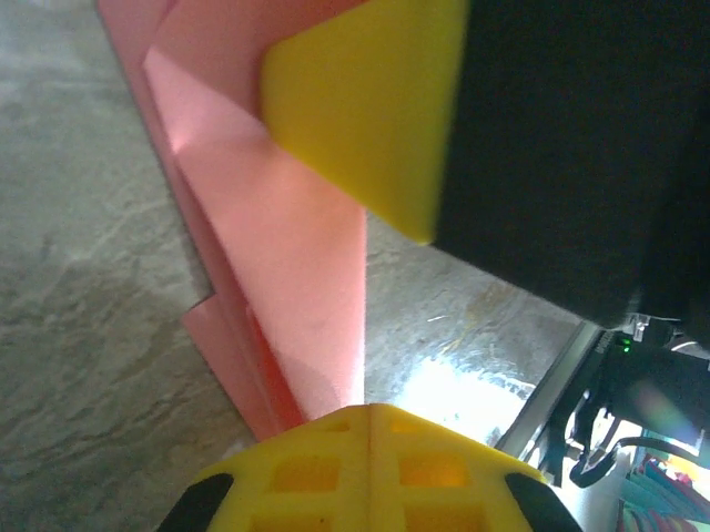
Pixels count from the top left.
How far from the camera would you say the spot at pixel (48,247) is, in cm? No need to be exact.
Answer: 6 cm
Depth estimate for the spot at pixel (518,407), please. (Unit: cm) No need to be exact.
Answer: 22 cm
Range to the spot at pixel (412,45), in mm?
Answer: 53 mm
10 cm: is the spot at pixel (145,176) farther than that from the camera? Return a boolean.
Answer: false
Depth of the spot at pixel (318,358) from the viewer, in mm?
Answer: 104 mm
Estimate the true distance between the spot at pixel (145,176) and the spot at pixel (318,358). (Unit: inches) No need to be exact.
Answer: 2 in
